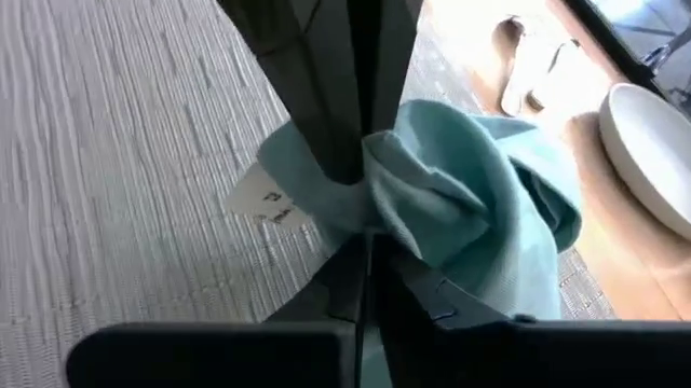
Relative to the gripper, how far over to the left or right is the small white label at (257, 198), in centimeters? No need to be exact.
4 cm to the left

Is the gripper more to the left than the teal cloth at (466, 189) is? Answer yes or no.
Yes

